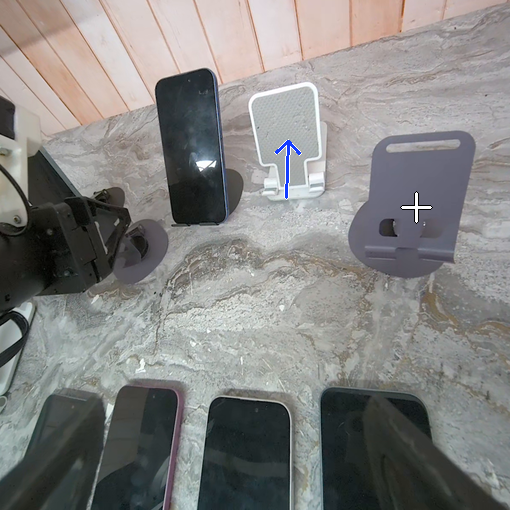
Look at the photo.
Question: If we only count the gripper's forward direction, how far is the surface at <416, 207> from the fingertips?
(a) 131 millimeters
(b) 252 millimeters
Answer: (a)

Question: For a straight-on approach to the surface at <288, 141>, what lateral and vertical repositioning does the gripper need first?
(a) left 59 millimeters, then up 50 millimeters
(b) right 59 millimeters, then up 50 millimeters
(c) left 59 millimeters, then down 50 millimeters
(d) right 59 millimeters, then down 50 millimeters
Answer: (b)

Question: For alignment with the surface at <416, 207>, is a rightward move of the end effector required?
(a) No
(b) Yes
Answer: (b)

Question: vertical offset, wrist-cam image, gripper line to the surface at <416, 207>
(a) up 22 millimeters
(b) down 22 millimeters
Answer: (a)

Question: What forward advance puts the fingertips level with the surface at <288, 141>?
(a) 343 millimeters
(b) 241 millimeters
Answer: (b)

